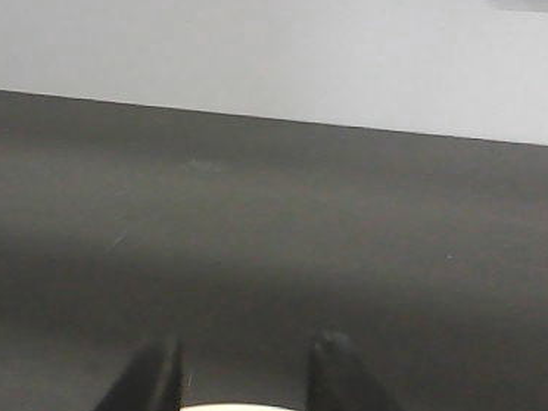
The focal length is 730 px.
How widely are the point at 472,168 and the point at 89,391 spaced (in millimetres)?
383

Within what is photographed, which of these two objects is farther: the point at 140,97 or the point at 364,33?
the point at 140,97

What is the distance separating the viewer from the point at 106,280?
376 millimetres

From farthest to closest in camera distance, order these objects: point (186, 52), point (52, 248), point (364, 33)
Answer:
point (186, 52) > point (364, 33) > point (52, 248)

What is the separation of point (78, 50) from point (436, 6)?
0.341m

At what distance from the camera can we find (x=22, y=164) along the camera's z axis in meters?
0.538

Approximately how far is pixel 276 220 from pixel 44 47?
1.249ft

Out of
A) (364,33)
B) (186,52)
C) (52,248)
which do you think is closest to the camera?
(52,248)

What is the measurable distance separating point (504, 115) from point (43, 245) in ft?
1.379

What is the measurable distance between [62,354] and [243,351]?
7.9 cm

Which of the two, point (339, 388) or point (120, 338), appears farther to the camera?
point (120, 338)

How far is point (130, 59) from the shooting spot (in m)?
0.703

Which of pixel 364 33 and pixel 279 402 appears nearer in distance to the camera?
pixel 279 402

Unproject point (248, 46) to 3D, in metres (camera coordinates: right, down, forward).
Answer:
(-0.024, -0.147, 0.671)

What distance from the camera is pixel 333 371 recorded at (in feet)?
0.335

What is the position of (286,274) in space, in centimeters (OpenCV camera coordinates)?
(0.7, 3.8, 39.3)

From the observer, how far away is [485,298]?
380 millimetres

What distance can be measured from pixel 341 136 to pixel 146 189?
210 mm

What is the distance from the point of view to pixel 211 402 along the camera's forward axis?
0.287 m

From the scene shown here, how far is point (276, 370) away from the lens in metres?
0.309

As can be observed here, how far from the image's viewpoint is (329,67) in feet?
2.174

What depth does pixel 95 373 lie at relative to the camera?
30.1 centimetres

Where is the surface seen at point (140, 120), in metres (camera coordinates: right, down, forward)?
(-0.123, -0.079, 0.666)
